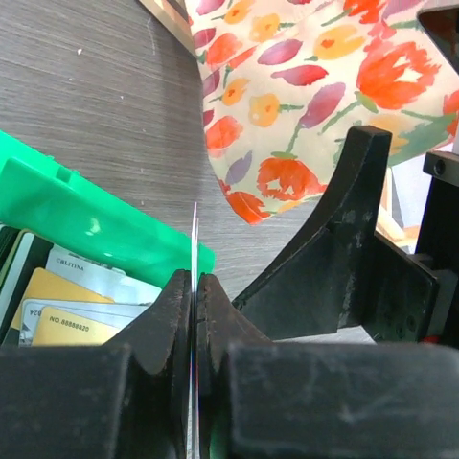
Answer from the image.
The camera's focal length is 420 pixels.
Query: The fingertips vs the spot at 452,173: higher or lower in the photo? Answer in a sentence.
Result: The fingertips are lower in the photo.
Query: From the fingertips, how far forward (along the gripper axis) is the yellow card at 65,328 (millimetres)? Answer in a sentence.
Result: In the pointing direction, the distance still to close between the jaws and the yellow card at 65,328 is 26 millimetres.
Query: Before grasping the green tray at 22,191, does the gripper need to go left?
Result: Yep.
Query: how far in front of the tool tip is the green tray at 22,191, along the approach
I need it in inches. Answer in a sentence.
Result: In the pointing direction, the distance still to close between the jaws and the green tray at 22,191 is 2.4 inches.
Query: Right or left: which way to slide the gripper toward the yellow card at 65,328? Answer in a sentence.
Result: To grasp the yellow card at 65,328, the jaws have to slide left.
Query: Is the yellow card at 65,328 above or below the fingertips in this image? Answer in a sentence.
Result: In the image, the yellow card at 65,328 is below the fingertips.
